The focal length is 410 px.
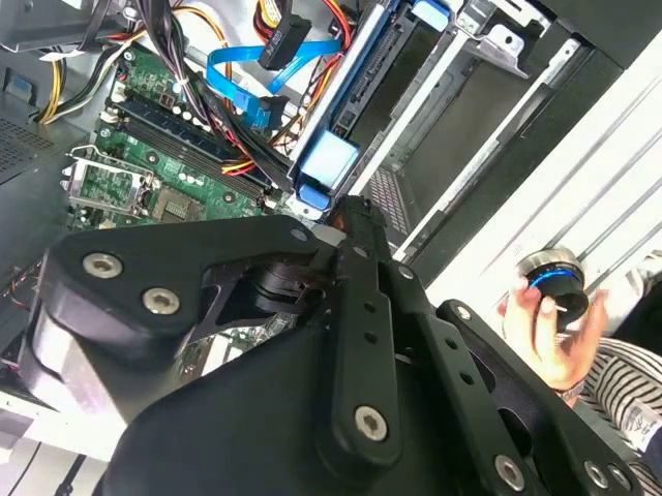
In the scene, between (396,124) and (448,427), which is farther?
(396,124)

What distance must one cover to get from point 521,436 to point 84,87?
383mm

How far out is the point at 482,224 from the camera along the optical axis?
216 millimetres

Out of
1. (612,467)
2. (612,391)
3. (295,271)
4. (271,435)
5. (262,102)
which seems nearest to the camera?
(271,435)

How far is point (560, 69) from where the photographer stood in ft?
0.59

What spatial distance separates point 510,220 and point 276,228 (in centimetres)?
36.0

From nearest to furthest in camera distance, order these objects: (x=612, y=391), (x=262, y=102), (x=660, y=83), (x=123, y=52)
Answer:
(x=262, y=102), (x=123, y=52), (x=660, y=83), (x=612, y=391)

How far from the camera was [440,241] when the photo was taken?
0.22 meters

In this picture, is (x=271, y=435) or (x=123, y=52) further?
(x=123, y=52)

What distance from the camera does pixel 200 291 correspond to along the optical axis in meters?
0.08

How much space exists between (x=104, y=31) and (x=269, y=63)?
17.1 centimetres

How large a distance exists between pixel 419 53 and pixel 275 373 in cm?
17.4

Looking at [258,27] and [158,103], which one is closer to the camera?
[258,27]

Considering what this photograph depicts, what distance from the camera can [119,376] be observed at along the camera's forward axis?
0.07m

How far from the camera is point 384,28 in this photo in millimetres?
193

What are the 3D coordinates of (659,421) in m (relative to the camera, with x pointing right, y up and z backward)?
(0.462, -0.245, -0.568)

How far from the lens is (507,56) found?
7.63 inches

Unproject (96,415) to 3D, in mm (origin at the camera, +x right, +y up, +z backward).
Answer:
(-38, -28, -66)

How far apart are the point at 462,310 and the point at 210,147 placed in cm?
27.2

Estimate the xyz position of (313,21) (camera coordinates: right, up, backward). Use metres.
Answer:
(-0.012, 0.177, -0.320)

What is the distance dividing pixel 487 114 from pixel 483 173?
0.07 metres

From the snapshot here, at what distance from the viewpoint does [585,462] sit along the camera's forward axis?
0.08 metres

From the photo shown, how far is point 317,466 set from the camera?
6.0cm
